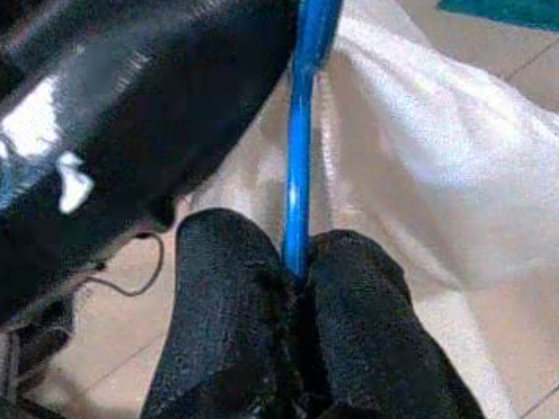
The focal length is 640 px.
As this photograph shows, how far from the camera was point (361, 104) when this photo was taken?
12.0cm

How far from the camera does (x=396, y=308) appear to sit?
7.4 cm

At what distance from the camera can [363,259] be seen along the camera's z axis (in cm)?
8.4

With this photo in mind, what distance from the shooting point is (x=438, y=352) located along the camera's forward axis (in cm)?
7.1

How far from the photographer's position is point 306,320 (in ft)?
0.246

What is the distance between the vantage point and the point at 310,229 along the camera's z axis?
9.5cm

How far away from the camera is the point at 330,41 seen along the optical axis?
9.2 centimetres

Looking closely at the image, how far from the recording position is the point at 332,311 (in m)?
0.073
